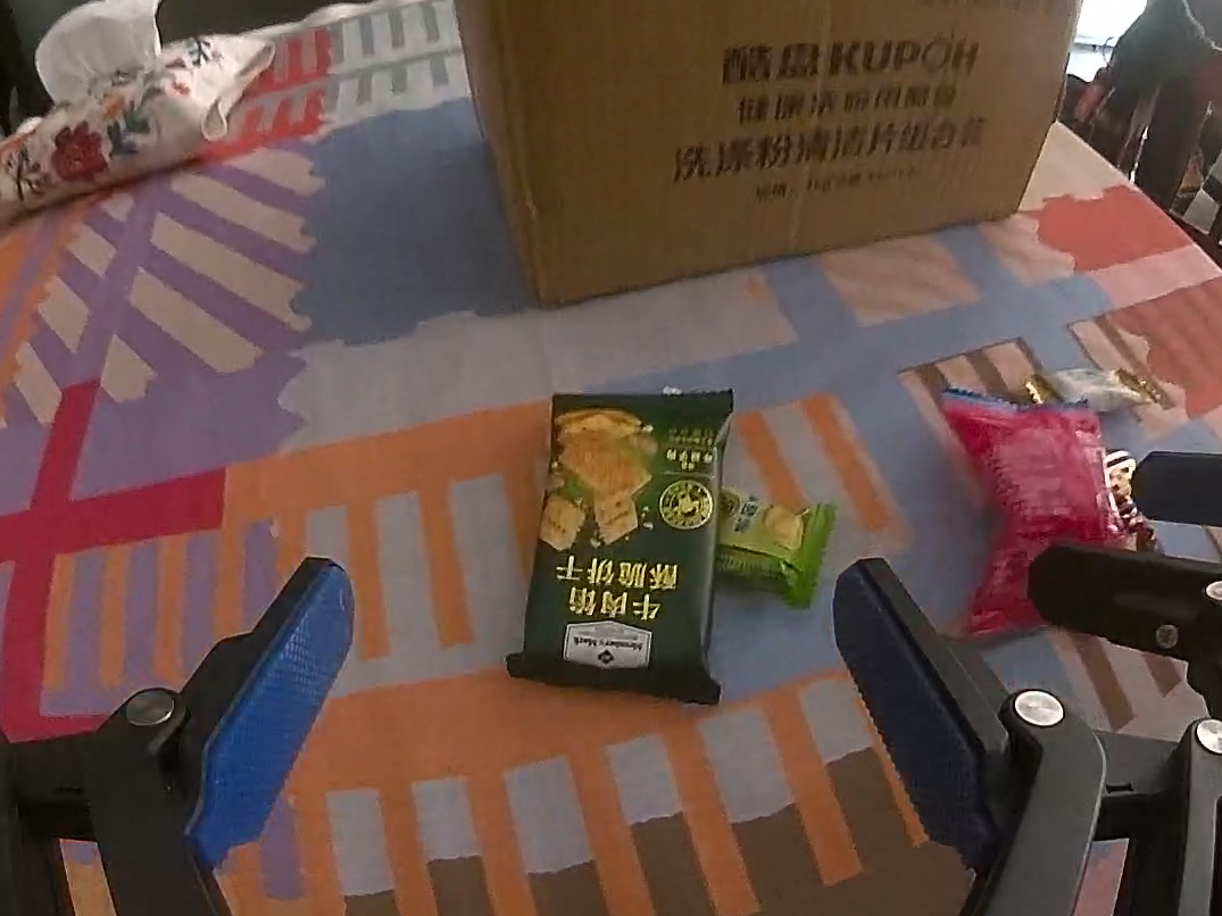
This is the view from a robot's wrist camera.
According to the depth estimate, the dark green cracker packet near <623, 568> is 17.1 centimeters from the camera.
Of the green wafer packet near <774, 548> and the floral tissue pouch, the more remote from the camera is the floral tissue pouch.
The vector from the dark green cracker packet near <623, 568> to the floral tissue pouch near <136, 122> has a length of 38.8 centimeters.
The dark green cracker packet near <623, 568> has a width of 4.5 centimeters.
